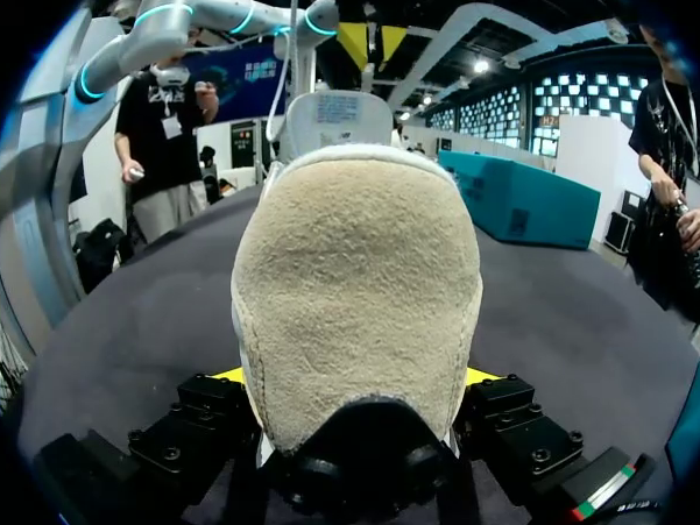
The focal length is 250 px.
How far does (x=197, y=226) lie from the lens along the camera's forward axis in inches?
17.07

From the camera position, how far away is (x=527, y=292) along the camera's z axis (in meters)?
0.223

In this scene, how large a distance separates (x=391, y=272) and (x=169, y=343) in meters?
0.195

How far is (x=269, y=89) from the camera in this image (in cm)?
142.7

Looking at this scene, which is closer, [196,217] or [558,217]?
[558,217]

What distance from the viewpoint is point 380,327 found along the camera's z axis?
5.4cm

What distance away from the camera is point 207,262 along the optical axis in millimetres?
285

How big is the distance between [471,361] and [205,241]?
1.296ft

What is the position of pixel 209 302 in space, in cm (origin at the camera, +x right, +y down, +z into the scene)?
(-13.7, 3.7, 20.8)

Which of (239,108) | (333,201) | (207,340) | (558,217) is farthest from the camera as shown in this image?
(239,108)

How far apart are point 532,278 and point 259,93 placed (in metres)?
1.975

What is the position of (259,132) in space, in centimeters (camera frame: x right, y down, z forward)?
(-154.1, -221.7, 353.5)

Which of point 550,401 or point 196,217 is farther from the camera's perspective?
point 196,217

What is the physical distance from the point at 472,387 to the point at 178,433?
3.85 inches

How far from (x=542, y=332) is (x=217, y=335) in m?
0.279

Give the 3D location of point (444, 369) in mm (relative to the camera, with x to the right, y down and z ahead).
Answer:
(25, 29, 58)

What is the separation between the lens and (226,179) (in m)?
3.768

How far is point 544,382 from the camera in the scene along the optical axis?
4.63 inches

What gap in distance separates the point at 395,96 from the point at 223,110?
19.010 ft

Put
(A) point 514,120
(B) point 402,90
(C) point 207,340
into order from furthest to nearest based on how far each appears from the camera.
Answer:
(B) point 402,90 → (A) point 514,120 → (C) point 207,340

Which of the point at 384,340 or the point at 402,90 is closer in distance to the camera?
the point at 384,340

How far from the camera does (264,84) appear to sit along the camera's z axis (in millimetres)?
1397

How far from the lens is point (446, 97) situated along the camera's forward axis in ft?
18.652
